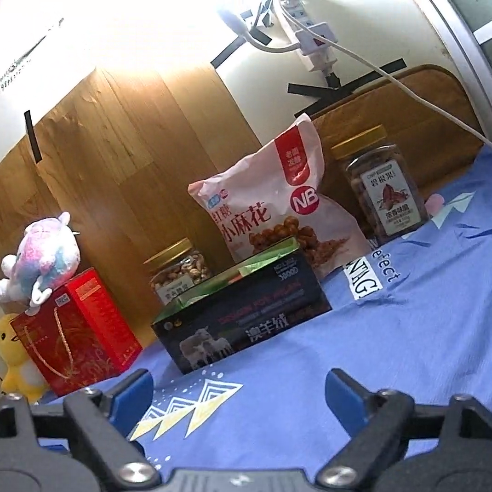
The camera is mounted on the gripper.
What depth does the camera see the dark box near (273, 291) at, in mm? Approx. 385mm
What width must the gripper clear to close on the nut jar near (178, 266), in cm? Approx. 10.2cm
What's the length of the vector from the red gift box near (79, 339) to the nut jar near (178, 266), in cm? Approx. 23.8cm
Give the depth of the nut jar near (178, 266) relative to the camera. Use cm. Approx. 55.8cm
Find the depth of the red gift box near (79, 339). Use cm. Approx. 58.5cm
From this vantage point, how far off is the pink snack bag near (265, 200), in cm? Approx. 50.4cm
